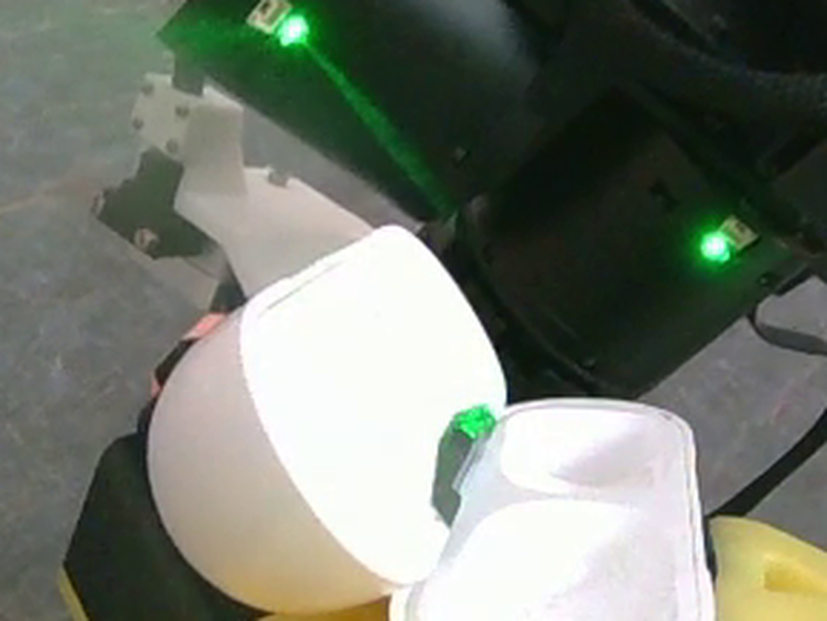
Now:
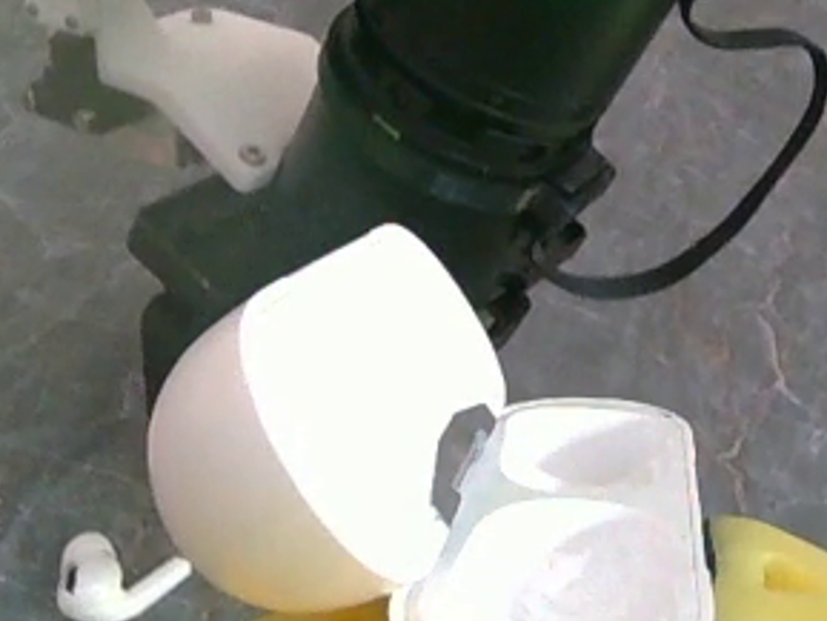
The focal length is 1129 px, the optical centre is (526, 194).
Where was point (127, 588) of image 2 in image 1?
hidden
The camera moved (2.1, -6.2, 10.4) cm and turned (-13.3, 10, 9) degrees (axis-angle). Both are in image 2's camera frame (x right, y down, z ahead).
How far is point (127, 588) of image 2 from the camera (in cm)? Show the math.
Same point in image 1: hidden, so can't triangulate
Depth by eye ≈ 28.2 cm
